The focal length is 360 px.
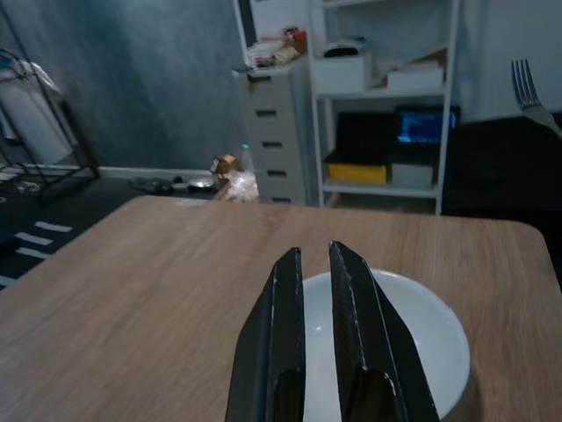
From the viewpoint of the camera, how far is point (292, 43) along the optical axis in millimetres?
1514

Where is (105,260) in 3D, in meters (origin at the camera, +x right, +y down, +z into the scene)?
(-0.276, 0.078, 0.553)

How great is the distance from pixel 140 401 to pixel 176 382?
37 mm

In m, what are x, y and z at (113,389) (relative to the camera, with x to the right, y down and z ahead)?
(-0.178, 0.186, 0.371)

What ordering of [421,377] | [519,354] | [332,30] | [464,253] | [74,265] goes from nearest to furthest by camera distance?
[421,377]
[519,354]
[464,253]
[74,265]
[332,30]

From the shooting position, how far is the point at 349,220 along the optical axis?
1.708 feet

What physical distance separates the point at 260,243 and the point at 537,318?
330 millimetres

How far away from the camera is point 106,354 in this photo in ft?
1.34

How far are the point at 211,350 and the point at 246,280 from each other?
0.10 metres

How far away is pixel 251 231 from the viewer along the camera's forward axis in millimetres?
545

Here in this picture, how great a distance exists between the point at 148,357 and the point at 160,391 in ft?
0.16

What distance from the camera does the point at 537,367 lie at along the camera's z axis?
0.983 feet

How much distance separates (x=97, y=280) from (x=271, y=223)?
26.6cm

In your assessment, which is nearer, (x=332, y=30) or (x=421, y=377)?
(x=421, y=377)

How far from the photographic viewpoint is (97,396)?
368mm

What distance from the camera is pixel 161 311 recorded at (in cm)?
44.7

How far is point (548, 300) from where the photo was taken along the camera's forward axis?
1.164 feet

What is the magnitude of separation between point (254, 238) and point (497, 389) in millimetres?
339

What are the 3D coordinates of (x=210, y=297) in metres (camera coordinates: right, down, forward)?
(-0.094, 0.110, 0.451)

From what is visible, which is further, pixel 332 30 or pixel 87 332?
pixel 332 30

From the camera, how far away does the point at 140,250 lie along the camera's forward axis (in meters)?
0.56

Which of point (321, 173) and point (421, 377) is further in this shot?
point (321, 173)

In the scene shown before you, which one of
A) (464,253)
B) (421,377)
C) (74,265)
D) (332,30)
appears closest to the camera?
(421,377)
